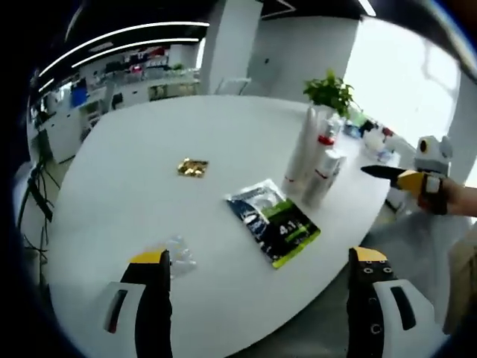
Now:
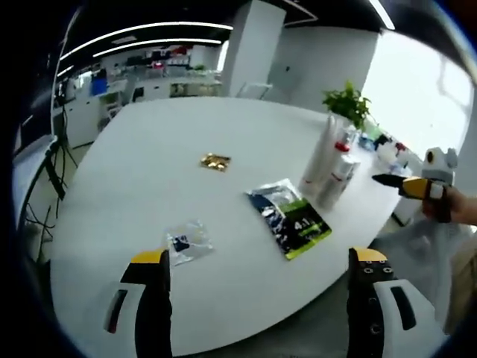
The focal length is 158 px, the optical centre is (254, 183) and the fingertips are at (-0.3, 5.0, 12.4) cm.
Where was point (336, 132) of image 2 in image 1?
[319, 124]
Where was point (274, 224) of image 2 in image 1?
[258, 231]
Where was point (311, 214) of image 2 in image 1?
[297, 215]
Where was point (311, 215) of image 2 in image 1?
[298, 216]
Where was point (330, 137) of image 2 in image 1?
[312, 130]
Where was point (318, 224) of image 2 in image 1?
[305, 225]
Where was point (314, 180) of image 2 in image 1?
[297, 177]
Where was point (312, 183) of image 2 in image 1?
[296, 181]
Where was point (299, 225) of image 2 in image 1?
[285, 229]
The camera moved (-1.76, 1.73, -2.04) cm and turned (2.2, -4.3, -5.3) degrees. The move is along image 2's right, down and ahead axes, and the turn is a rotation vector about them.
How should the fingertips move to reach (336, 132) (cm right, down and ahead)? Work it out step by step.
In image 1: (319, 124)
Lens distortion: too large to triangulate
Estimated depth ~ 26.8 cm
Right of the camera ~ 16.1 cm
Down from the camera ~ -10.0 cm
Offset = (right, down, depth) - fingertips = (16.1, -10.0, 26.8) - (-0.3, 5.0, 12.4) = (16.4, -15.0, 14.4) cm
Would closing now pinch that exact spot? no
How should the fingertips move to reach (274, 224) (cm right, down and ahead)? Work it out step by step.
In image 1: (258, 231)
Lens distortion: small
Corrected for the turn = (258, 231) rotated by (-2.2, 4.3, 5.3) degrees = (265, 239)
Disparity in y = 239 - 224 = 15 px
Pixels from centre = 239 - 183 = 56 px
Depth = (focal length * move down - pixels from centre * move ahead) / disparity = (158 * 1.73 - 56 * (-2.04)) / 15 = (273.34 - (-114.24)) / 15 = 387.58 / 15 = 25.8 cm
Right of the camera ~ 3.4 cm
Down from the camera ~ 6.9 cm
Offset = (right, down, depth) - fingertips = (3.4, 6.9, 25.8) - (-0.3, 5.0, 12.4) = (3.7, 1.9, 13.4) cm
Would closing now pinch that exact spot? no
